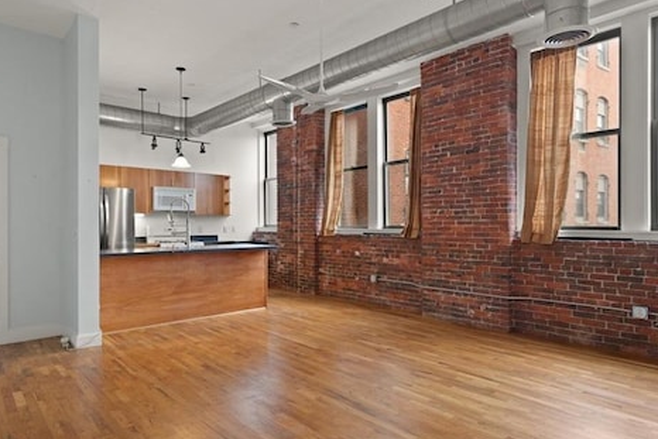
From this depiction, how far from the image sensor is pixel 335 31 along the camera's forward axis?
519 centimetres

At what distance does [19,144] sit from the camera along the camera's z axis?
184 inches

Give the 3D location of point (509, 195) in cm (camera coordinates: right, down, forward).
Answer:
(204, -27, 535)

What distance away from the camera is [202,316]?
5.78 m

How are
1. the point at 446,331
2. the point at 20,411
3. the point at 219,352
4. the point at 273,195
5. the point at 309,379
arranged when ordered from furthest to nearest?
the point at 273,195 → the point at 446,331 → the point at 219,352 → the point at 309,379 → the point at 20,411

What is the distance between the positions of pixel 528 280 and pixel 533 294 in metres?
0.16

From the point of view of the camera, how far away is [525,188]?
5272mm

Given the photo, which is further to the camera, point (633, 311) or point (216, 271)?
point (216, 271)

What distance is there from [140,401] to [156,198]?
5890 mm

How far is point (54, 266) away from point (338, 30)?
13.6 ft

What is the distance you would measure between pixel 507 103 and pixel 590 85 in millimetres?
802

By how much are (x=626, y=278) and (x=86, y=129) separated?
5.59 meters

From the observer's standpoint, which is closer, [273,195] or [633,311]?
[633,311]

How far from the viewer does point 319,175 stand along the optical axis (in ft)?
26.2

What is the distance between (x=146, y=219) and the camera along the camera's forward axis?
8.65m

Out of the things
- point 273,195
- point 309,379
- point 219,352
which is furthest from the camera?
point 273,195

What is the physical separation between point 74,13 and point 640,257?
6.05 meters

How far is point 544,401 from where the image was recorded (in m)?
3.30

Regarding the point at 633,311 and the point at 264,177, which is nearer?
the point at 633,311

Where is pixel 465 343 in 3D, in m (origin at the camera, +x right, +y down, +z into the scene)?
(1.40, 1.29, 4.81)

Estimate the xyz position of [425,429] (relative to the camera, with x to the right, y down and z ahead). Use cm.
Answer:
(59, 129, 280)

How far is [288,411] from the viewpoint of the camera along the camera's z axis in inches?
119

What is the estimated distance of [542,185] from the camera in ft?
16.9
